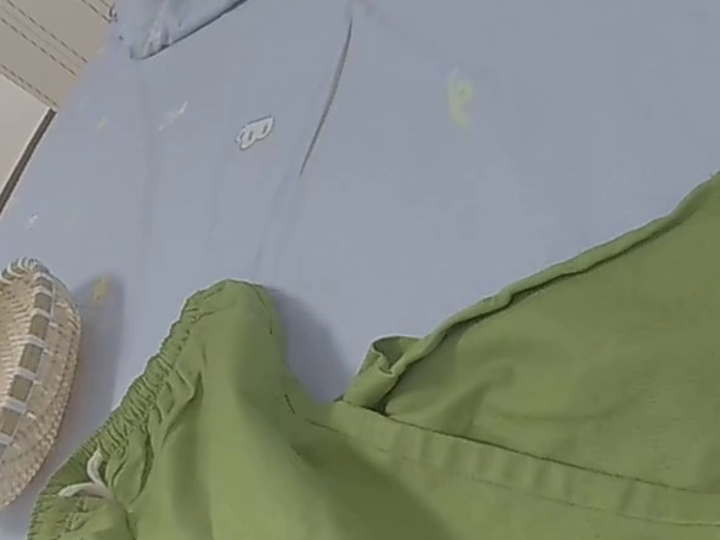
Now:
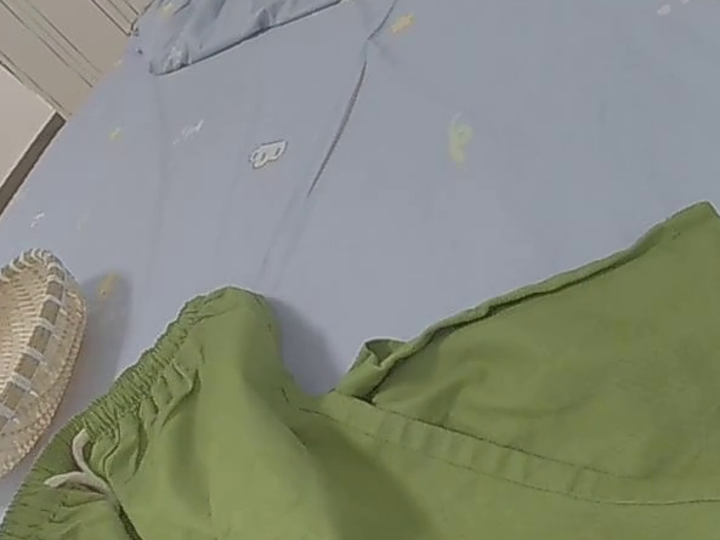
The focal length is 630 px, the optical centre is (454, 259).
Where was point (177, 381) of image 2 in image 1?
[180, 388]
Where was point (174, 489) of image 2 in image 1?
[178, 517]
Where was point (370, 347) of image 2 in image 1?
[379, 348]
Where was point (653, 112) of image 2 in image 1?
[680, 51]
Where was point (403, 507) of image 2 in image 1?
[430, 533]
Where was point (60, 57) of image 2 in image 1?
[44, 51]
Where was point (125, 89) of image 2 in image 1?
[109, 77]
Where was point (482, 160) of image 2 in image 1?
[488, 120]
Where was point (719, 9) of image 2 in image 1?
out of view
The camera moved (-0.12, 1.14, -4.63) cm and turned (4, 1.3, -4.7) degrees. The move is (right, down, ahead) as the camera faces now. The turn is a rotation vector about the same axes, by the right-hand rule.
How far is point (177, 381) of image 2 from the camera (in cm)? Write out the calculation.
Same point in image 1: (180, 388)
Lens distortion: too large to triangulate
Depth ≈ 41.8 cm
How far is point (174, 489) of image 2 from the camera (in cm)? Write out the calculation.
Same point in image 1: (178, 517)
Lens distortion: too large to triangulate
Depth ≈ 32.6 cm
